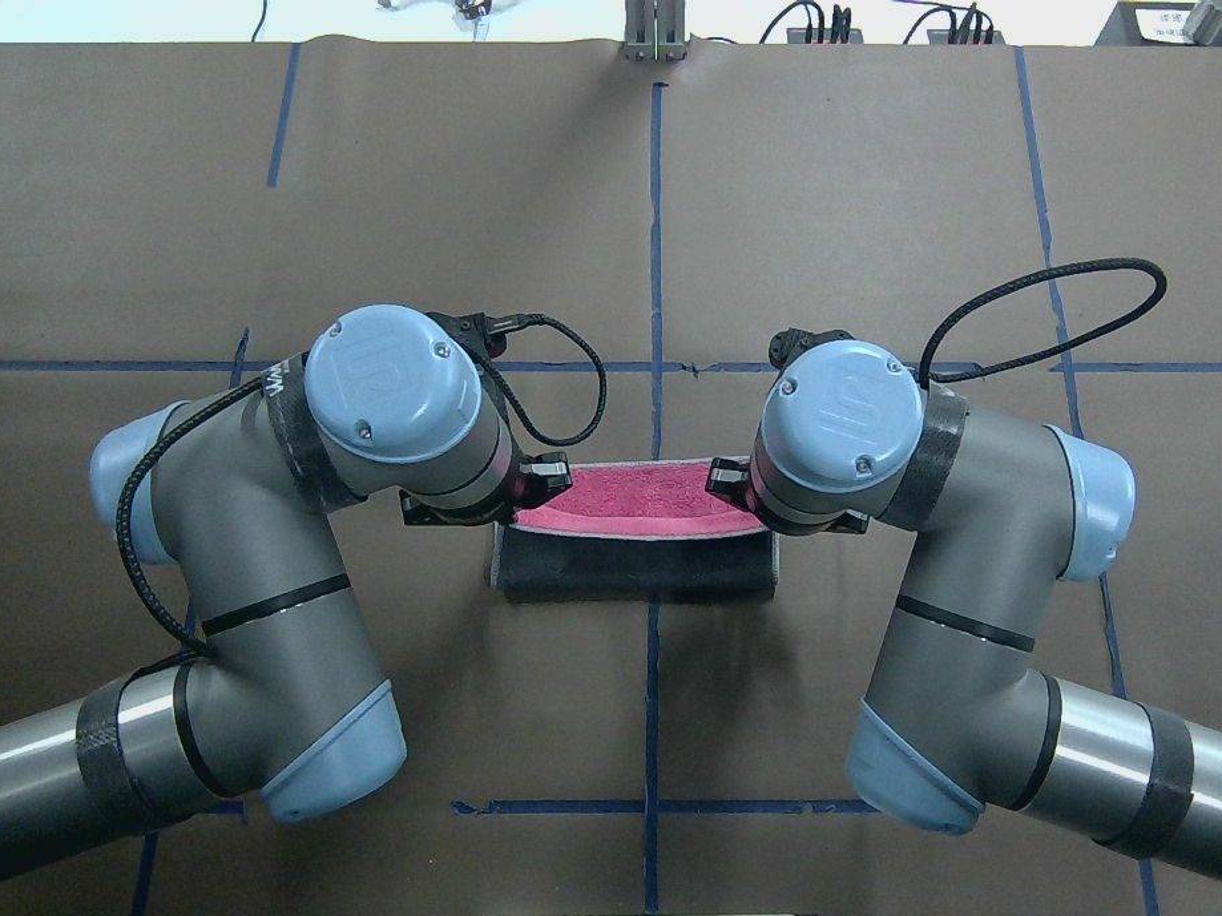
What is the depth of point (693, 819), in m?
0.753
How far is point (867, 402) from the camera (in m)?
0.461
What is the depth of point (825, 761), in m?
0.769
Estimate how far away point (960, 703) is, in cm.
47.1
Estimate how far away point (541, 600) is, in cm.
81.7
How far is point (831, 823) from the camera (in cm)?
75.6
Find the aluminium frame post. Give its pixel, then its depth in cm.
(654, 29), 98.9 cm
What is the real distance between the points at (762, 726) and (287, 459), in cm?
46.9
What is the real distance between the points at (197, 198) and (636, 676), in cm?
67.6
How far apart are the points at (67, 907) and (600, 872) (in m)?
0.415
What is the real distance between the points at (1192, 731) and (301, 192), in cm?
92.3
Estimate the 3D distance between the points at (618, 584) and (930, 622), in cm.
37.4
